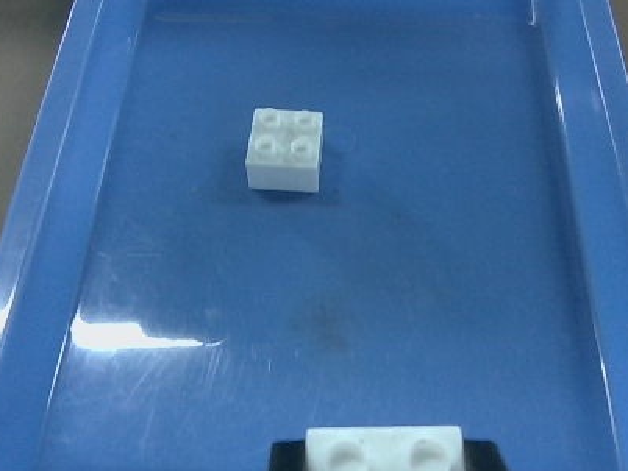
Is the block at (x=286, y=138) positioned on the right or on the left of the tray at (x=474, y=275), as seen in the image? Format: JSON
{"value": "left"}
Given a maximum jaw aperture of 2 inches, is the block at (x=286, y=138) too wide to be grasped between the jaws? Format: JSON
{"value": false}
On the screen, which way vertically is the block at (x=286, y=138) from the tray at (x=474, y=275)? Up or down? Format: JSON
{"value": "up"}
